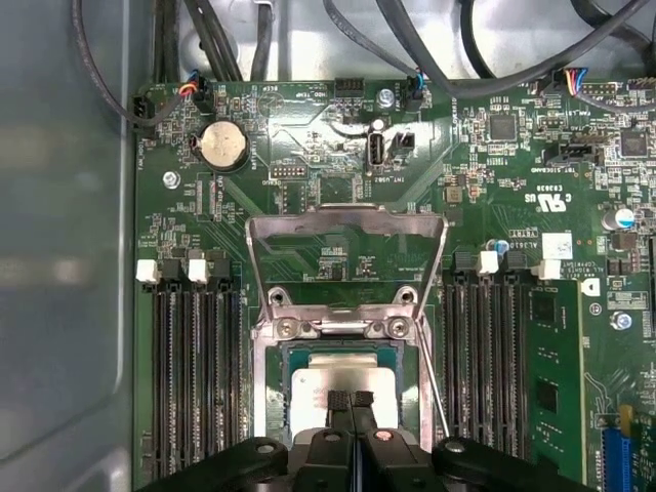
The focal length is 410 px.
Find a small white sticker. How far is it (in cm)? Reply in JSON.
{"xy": [557, 243], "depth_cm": 17.6}
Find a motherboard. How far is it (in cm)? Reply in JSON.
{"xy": [379, 181], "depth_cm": 17.8}
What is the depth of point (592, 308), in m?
0.175
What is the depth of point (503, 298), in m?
0.171
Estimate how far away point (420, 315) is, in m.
0.171
